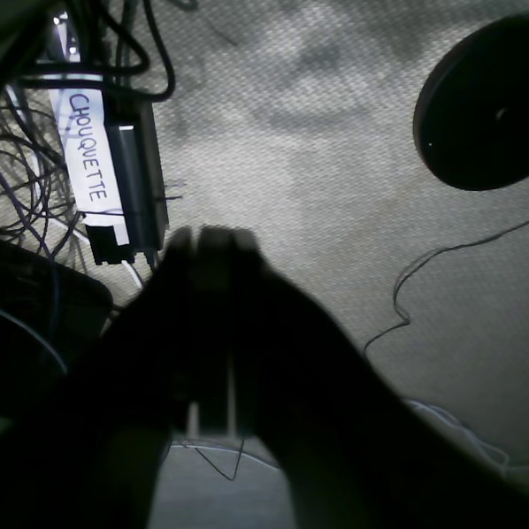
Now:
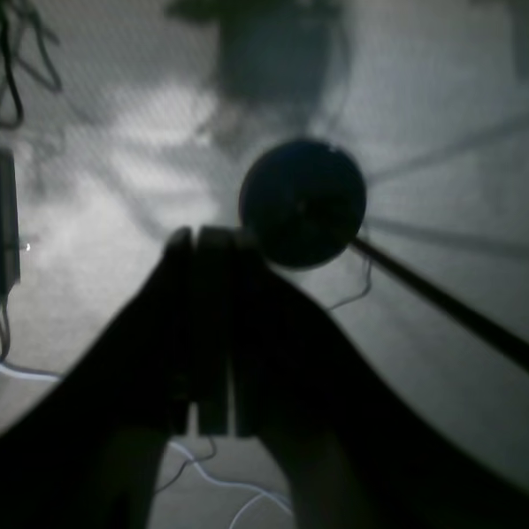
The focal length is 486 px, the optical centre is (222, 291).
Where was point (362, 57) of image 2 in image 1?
out of view
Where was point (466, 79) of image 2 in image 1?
out of view
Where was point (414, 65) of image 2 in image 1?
out of view
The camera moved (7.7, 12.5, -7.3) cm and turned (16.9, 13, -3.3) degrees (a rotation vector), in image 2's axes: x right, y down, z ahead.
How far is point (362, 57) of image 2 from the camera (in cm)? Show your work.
Same point in image 1: out of view, so can't triangulate
Estimated depth ~ 29.0 cm
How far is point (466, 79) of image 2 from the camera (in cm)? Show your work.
Same point in image 1: out of view, so can't triangulate
Estimated depth ~ 30.0 cm
